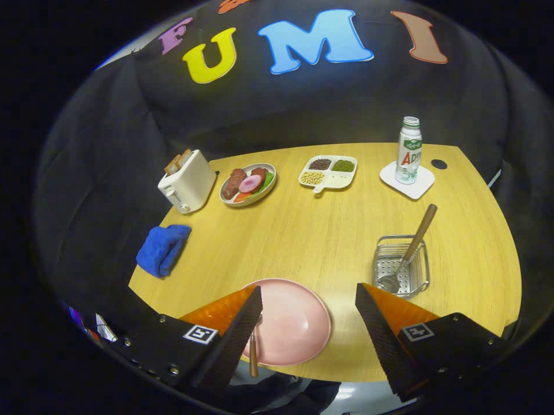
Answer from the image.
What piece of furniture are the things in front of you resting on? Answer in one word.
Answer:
Table
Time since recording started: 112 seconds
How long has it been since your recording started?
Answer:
112 seconds
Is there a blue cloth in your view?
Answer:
Yes, there is.
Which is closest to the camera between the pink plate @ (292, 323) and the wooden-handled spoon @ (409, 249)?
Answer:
The wooden-handled spoon.
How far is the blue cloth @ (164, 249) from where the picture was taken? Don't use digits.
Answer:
Forty-four centimetres.
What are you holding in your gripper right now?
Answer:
Nothing, it's empty.
